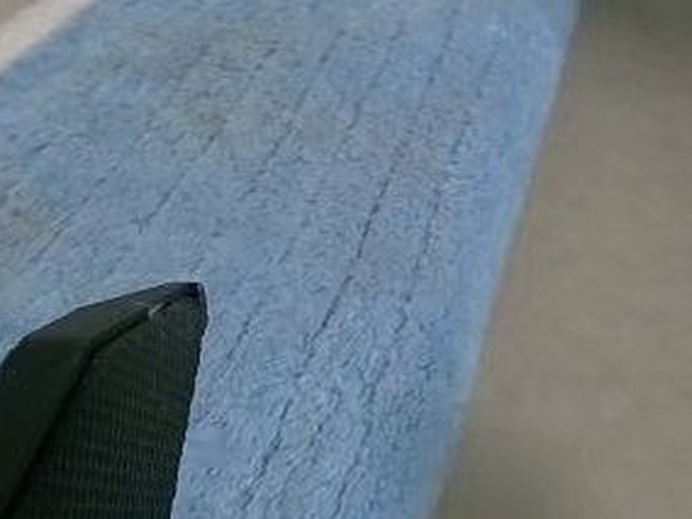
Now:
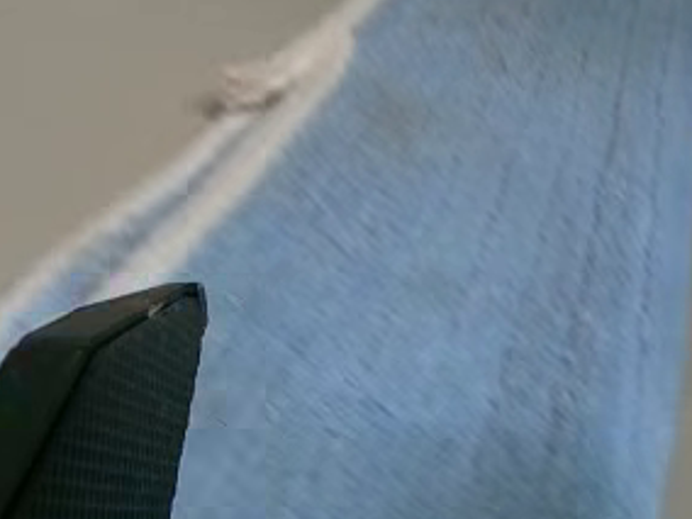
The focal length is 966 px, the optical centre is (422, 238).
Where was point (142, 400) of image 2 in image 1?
on the gripper
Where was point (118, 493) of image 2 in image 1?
on the gripper
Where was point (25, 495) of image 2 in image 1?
on the gripper
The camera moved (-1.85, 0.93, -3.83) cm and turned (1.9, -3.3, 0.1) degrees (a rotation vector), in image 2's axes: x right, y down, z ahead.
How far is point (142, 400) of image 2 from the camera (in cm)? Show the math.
In image 1: it moves with the camera, so can't triangulate
Depth by eye ≈ 8.5 cm
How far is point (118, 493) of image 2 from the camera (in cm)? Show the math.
In image 1: it moves with the camera, so can't triangulate
Depth by eye ≈ 7.8 cm
